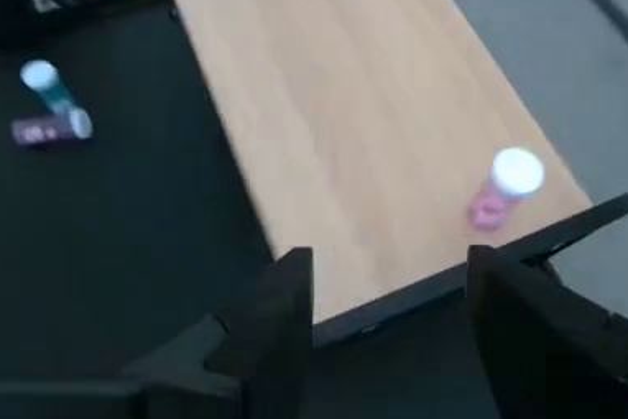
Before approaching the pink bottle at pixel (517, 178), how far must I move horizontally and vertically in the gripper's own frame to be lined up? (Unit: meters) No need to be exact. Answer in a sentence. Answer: It's 0.08 m right and 0.04 m down.
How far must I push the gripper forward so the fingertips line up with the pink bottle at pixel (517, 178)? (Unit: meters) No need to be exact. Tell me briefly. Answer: 0.16 m forward.
